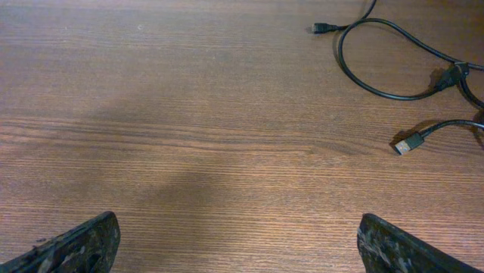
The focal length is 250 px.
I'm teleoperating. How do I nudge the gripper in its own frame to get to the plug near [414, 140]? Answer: Right 192 millimetres, down 46 millimetres and forward 173 millimetres
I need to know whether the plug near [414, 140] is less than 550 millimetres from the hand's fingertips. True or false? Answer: True
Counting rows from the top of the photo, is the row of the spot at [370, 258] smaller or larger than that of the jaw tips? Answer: Larger
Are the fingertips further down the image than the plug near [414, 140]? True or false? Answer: True
